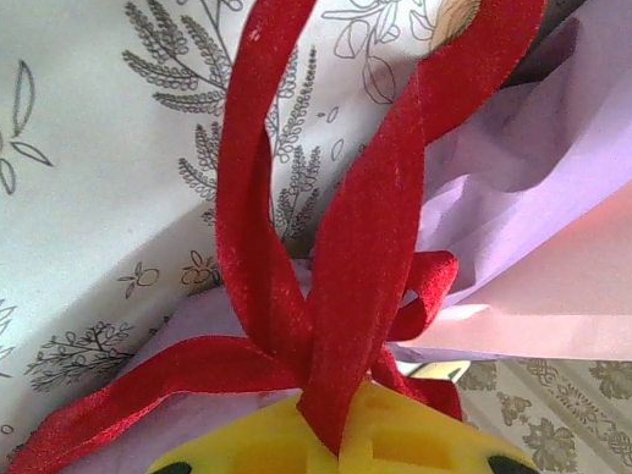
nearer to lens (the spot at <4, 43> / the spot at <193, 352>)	The spot at <4, 43>.
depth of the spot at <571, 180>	103 millimetres.
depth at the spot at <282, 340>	86 millimetres.
